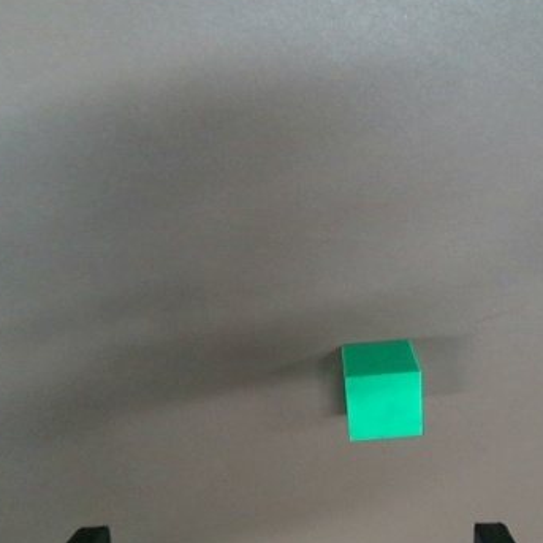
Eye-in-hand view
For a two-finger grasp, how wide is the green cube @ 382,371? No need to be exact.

Probably around 36 mm.

